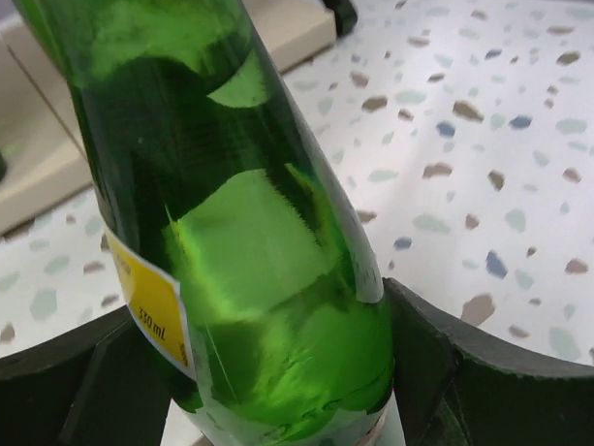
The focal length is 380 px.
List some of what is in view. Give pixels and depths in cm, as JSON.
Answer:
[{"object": "yellow label", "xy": [157, 301], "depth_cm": 8.0}]

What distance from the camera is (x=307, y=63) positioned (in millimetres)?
333

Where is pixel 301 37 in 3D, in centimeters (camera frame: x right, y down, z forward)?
(0.4, -15.4, 31.3)

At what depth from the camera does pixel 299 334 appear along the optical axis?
8.3 centimetres

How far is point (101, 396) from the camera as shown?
82 mm

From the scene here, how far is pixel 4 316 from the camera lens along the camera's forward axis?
218 millimetres

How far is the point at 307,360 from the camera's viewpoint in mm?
85

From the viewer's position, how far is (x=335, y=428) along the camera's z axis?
3.72 inches

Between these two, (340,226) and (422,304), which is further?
(422,304)

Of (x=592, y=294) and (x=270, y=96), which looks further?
(x=592, y=294)

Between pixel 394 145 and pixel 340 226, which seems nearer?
pixel 340 226

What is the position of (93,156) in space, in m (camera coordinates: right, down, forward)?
(-0.039, -0.013, 0.073)

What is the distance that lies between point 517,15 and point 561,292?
282 mm

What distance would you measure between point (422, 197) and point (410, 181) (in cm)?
1.5

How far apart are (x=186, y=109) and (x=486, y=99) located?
0.27 meters

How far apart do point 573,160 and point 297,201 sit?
23.6 centimetres

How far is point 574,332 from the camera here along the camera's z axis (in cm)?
17.3

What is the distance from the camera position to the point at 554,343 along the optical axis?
171 mm
